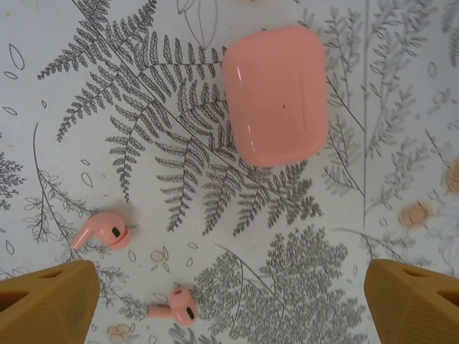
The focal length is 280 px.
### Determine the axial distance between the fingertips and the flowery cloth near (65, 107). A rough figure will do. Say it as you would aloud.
six centimetres

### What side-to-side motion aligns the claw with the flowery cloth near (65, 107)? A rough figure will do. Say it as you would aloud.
left: eight centimetres

